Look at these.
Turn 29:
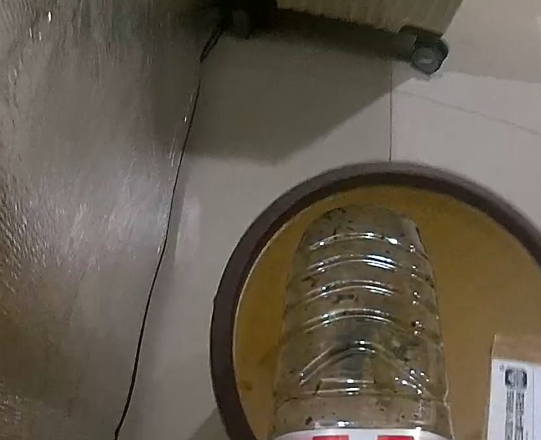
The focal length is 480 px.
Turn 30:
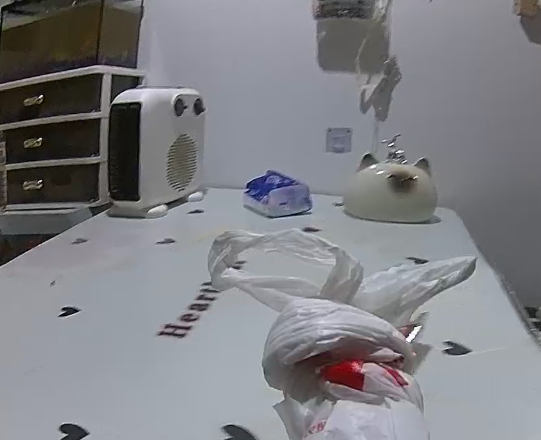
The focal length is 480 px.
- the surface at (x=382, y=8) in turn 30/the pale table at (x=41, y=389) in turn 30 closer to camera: The pale table at (x=41, y=389) in turn 30.
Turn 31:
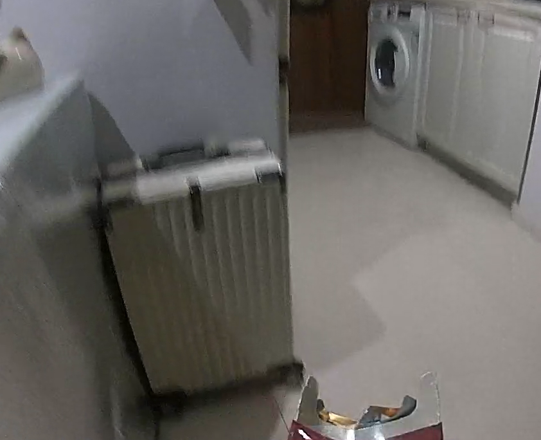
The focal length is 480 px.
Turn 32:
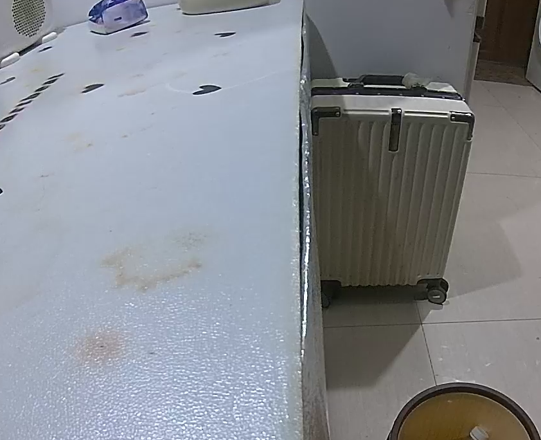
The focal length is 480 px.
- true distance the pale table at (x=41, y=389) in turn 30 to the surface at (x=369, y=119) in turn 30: 87.3 centimeters.
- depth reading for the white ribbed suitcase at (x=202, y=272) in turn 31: 91.2 centimeters.
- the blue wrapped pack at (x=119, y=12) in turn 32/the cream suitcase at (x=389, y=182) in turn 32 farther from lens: The cream suitcase.
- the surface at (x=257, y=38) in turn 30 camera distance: 105.1 centimeters.
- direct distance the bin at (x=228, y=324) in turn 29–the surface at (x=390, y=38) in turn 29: 69.8 centimeters.
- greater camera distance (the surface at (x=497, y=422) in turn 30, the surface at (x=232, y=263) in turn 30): The surface at (x=497, y=422) in turn 30.
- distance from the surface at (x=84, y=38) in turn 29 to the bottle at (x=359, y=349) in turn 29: 23.3 centimeters.
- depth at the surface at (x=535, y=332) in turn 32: 109.6 centimeters.
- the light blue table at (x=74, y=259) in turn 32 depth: 25.8 centimeters.
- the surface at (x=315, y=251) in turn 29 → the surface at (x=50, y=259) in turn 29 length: 16.7 centimeters.
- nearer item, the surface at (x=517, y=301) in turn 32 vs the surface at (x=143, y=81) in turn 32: The surface at (x=143, y=81) in turn 32.
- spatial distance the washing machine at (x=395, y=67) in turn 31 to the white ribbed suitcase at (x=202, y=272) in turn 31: 212.5 centimeters.
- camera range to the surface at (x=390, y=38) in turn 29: 79.0 centimeters.
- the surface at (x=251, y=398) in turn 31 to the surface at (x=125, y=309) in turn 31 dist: 37.9 centimeters.
